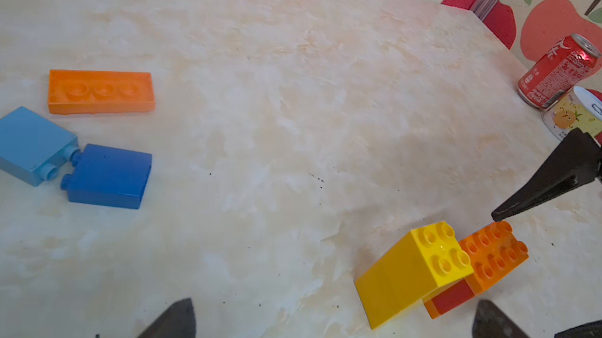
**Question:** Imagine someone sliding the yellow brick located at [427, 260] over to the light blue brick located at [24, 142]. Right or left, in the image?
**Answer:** left

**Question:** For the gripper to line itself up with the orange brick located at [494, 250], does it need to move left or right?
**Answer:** right

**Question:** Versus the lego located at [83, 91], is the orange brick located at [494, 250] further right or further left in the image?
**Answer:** right

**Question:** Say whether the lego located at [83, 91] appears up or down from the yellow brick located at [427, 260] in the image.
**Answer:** up

